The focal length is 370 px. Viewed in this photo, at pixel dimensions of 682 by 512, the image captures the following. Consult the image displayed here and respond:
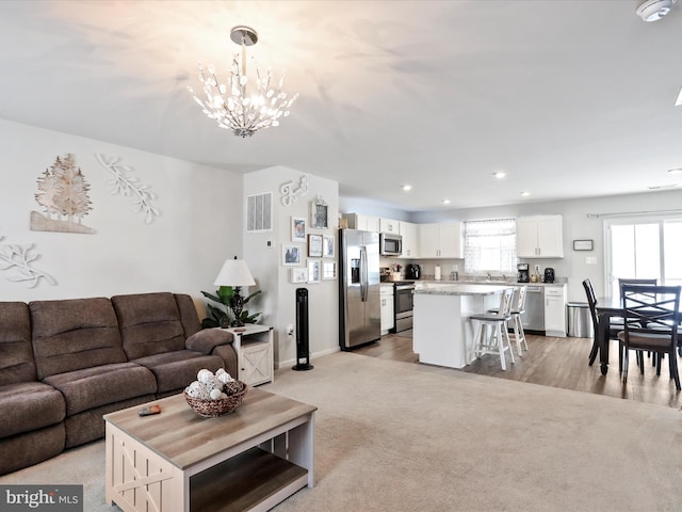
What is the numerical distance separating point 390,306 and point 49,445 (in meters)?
5.25

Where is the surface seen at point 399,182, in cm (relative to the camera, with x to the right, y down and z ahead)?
(88, -110, 558)

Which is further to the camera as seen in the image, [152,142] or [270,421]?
[152,142]

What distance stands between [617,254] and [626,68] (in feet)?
17.8

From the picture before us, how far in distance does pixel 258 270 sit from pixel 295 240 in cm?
63

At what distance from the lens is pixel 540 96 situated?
2.73 metres

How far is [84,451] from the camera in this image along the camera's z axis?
8.50 ft

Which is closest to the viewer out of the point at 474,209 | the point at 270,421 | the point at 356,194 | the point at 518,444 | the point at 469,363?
the point at 270,421

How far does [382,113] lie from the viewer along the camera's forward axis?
3023mm

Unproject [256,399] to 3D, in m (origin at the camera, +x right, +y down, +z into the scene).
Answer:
(-0.55, 0.92, 2.38)

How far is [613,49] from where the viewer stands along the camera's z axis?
2117mm

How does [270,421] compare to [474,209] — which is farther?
[474,209]

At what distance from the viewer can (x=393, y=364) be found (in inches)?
190

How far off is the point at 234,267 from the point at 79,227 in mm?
1484

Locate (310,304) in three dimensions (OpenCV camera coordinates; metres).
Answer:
(-0.42, 0.66, 5.05)

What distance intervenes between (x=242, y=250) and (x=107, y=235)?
66.1 inches

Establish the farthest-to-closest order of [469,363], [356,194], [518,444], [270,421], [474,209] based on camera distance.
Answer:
[474,209], [356,194], [469,363], [518,444], [270,421]

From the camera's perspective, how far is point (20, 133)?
126 inches

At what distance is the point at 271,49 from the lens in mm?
2125

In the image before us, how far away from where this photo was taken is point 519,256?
7285 mm

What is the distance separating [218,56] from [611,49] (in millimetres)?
2279

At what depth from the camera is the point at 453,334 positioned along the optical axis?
462 centimetres

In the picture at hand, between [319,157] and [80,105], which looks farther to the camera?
[319,157]
